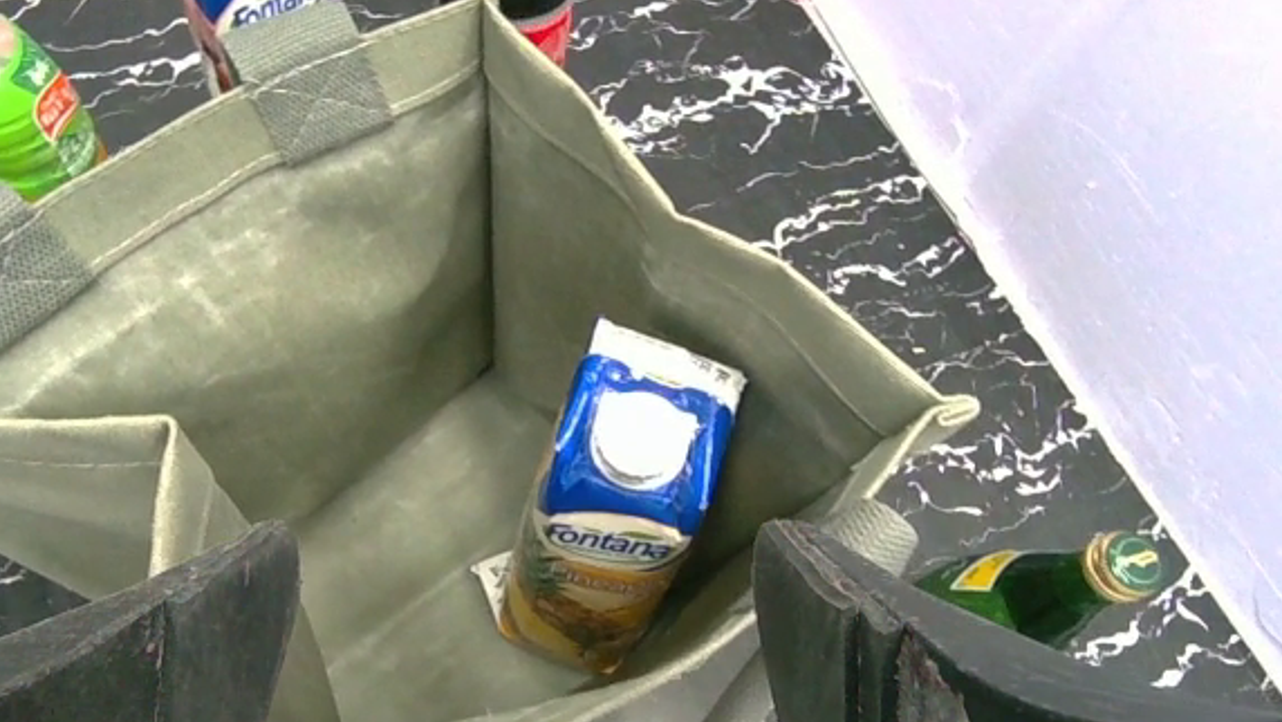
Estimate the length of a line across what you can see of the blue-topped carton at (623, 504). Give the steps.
Physical span: about 6.0 cm
Edges: (538, 475), (701, 531)
Apparent span = sqrt((701 - 538)^2 + (531 - 475)^2) = 172 px
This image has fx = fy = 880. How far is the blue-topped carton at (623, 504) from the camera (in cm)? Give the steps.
Depth = focal length * physical span / apparent span = 880 * 6.0 / 172 = 30.7 cm
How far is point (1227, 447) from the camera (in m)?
0.536
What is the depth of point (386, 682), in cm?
48.1
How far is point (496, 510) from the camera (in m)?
0.524
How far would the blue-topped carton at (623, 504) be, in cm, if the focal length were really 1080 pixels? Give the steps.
Depth = focal length * physical span / apparent span = 1080 * 6.0 / 172 = 37.7 cm
